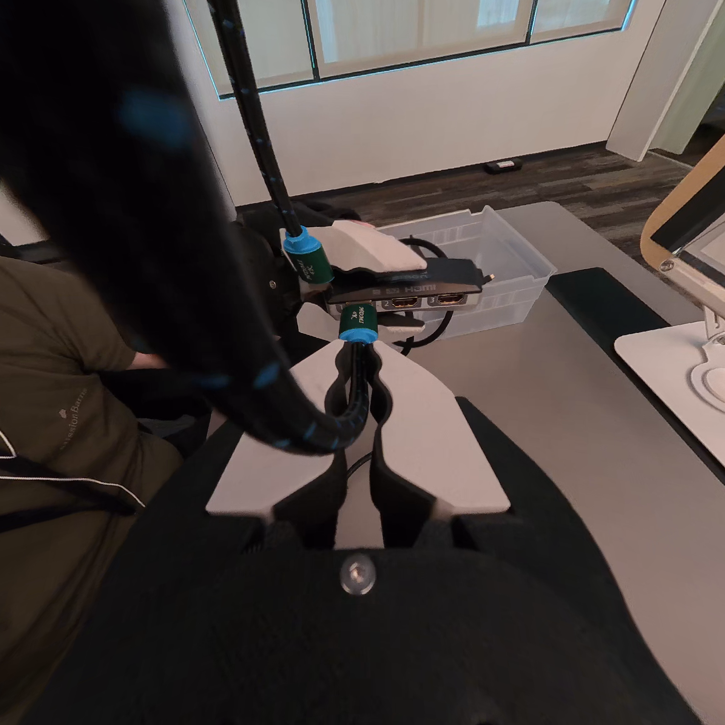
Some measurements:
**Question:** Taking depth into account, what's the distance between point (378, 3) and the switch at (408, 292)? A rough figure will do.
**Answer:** 290cm

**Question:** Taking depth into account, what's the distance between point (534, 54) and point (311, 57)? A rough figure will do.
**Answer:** 161cm

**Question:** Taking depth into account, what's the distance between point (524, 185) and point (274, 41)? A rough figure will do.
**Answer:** 204cm

